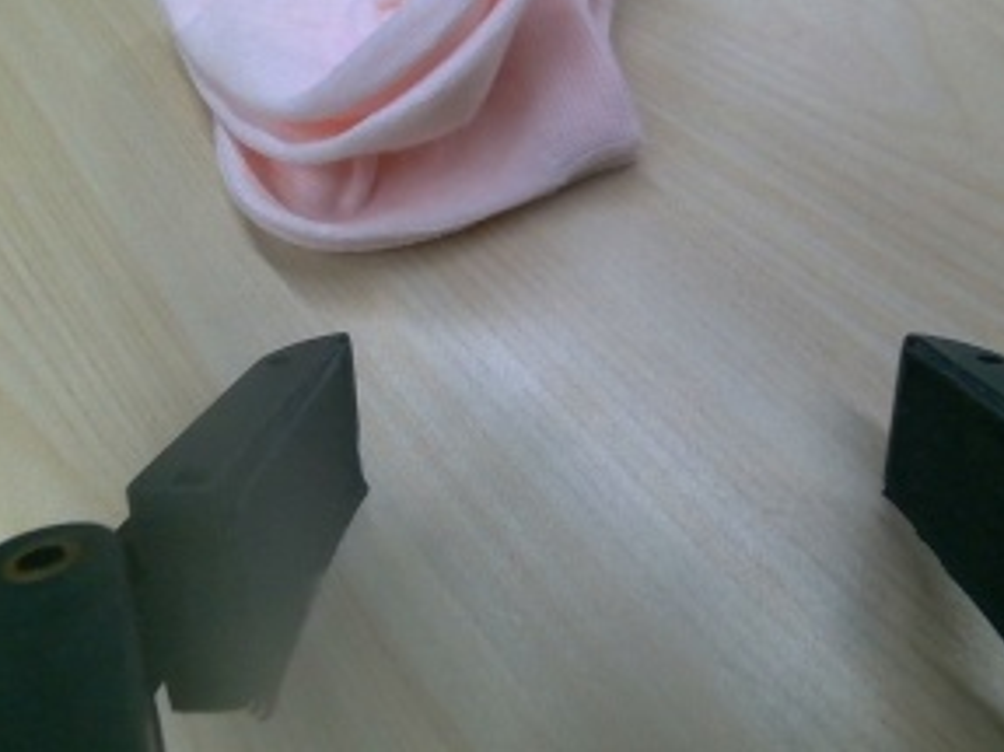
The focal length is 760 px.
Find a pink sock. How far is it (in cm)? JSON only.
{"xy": [393, 33], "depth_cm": 11.2}
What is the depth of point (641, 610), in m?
0.103
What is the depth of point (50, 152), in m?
0.160
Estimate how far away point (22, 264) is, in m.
0.145
